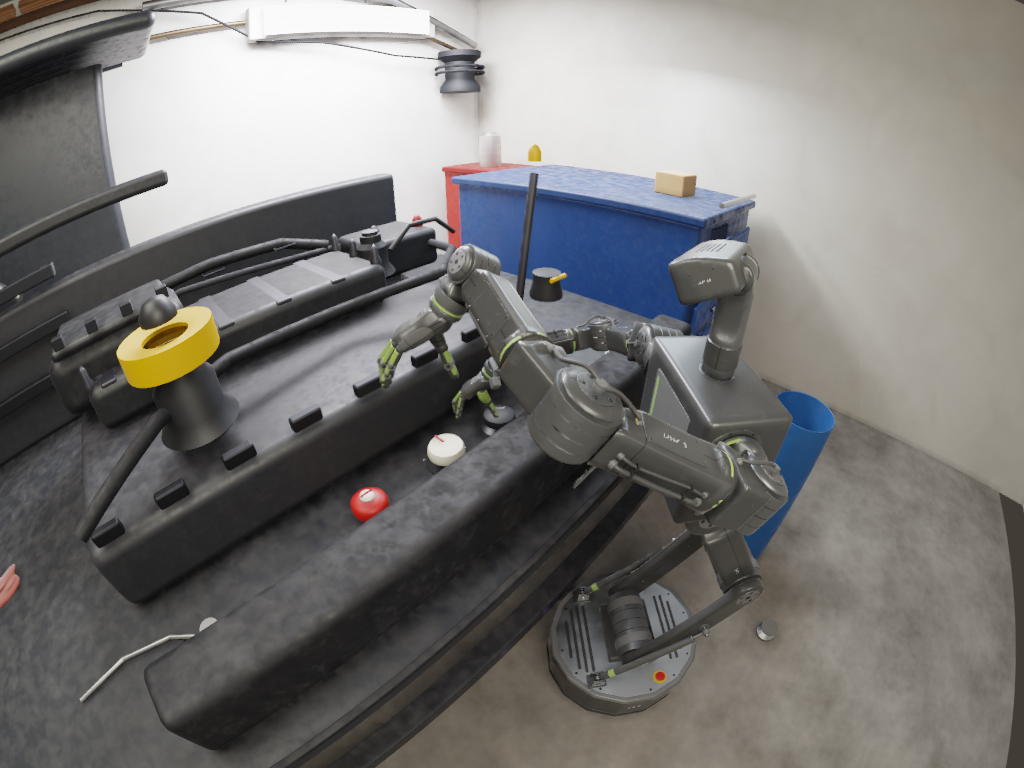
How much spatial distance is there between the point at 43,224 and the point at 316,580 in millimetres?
1919

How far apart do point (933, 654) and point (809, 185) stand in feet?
9.108

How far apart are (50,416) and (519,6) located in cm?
435.6

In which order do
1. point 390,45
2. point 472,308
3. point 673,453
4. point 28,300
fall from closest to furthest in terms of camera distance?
point 673,453 → point 472,308 → point 28,300 → point 390,45

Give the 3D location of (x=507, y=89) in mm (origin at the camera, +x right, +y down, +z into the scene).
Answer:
(-41, -2651, 3386)

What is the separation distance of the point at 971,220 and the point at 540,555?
10.106ft

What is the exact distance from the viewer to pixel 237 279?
71.83 inches

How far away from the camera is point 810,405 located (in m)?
1.497

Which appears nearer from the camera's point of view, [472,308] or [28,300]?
[472,308]

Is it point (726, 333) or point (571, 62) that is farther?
point (571, 62)

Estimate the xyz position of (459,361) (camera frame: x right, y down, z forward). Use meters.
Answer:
(-0.163, -0.070, 1.371)

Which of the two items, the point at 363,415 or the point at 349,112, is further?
the point at 349,112

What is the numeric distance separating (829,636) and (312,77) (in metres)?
4.508

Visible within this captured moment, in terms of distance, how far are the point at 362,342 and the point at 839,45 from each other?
3.152m

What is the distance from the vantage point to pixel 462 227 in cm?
284.6

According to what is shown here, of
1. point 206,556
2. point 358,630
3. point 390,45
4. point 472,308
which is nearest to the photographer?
point 472,308

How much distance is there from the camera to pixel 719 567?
0.914 metres

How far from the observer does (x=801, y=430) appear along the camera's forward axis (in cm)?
132.8

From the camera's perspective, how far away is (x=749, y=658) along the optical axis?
136.0cm

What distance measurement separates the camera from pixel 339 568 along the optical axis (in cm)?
75.5

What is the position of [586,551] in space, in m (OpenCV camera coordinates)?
(0.286, 0.644, 1.607)

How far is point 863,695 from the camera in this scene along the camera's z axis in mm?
1086

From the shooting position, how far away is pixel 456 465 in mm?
1000
